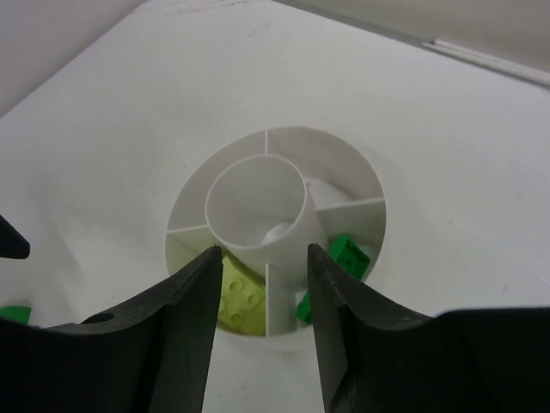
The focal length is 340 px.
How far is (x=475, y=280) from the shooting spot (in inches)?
9.80

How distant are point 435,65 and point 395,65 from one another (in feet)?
0.132

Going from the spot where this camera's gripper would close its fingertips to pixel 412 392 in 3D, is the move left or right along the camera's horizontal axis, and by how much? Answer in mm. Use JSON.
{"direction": "right", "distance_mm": 24}

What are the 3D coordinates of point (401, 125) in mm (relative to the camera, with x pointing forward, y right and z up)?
(332, 123, 82)

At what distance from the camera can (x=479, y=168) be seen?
28.9 centimetres

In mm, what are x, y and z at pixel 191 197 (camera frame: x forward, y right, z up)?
(252, -63, 9)

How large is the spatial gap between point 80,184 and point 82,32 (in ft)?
1.120

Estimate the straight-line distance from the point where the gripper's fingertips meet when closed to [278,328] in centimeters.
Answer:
6.9

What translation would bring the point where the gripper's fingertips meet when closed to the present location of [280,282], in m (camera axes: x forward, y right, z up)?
(0.066, 0.008, -0.027)

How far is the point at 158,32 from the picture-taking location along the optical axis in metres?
0.553

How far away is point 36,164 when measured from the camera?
18.80 inches

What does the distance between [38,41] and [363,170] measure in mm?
622

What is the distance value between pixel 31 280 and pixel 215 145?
256 mm

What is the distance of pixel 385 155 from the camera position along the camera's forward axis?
0.321m

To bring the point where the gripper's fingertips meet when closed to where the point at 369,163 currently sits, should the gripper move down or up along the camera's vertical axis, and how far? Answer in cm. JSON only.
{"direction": "up", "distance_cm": 4.7}

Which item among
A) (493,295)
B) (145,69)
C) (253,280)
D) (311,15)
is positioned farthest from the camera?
(145,69)

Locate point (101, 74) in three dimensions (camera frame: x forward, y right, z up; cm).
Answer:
(54.1, -28.1, 21.6)

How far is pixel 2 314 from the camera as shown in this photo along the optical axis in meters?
0.341

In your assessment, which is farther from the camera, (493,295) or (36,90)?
(36,90)

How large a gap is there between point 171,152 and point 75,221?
0.140 metres

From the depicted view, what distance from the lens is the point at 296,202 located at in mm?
241

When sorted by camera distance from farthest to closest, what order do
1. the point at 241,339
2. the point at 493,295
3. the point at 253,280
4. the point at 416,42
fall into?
the point at 416,42 > the point at 493,295 > the point at 253,280 > the point at 241,339

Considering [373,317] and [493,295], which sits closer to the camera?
[373,317]

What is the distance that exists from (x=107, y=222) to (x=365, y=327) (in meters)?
0.385

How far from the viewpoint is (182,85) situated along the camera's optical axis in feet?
1.523

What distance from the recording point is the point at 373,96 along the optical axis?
0.359 meters

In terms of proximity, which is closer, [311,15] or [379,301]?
[379,301]
